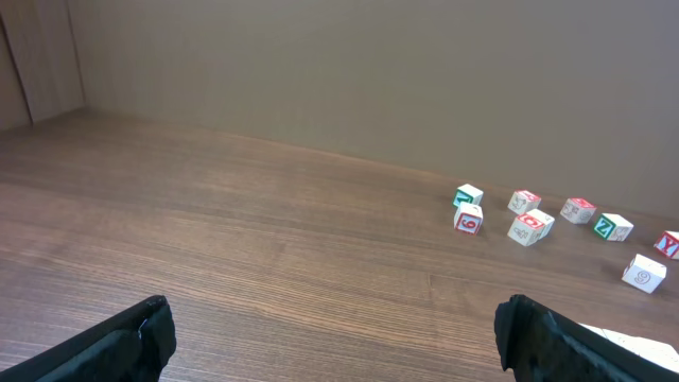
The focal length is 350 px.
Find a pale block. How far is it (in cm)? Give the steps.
Location: (578, 210)
Edges: (570, 221), (585, 199)
Span in pixels = sqrt((585 - 570)**2 + (221 - 199)**2) = 27 px
Physical span ~ 4.2 cm
Depth = focal length * physical span / span in pixels = 350 * 4.2 / 27 = 54.4 cm
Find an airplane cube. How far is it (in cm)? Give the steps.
Location: (644, 274)
Edges: (637, 287), (651, 260)
Span in pixels = sqrt((651 - 637)**2 + (287 - 260)**2) = 30 px
Physical span ~ 3.8 cm
Depth = focal length * physical span / span in pixels = 350 * 3.8 / 30 = 44.3 cm
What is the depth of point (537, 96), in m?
0.546
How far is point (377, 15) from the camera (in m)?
0.518
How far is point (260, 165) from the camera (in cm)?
55.1
